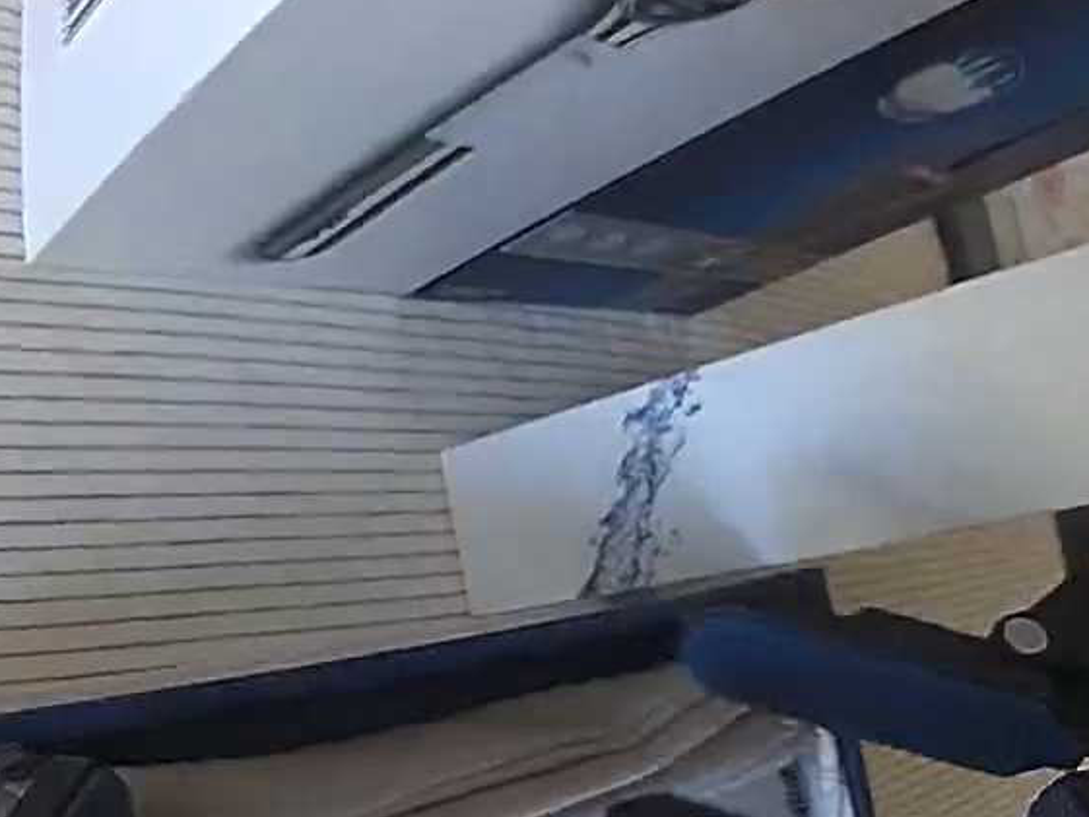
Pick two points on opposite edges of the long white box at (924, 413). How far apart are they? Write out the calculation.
True size: about 3.9 cm
Opposite edges: (897, 304), (954, 530)
Size in the image = sqrt((954 - 897)^2 + (530 - 304)^2) = 233 px
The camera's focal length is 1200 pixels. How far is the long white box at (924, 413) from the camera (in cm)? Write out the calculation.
Distance = focal length * true size / size in the image = 1200 * 3.9 / 233 = 20.1 cm
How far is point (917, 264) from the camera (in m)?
0.44
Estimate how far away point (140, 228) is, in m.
0.21
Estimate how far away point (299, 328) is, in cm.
26.4
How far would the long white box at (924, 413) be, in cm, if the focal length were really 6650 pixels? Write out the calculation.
Distance = focal length * true size / size in the image = 6650 * 3.9 / 233 = 111.3 cm
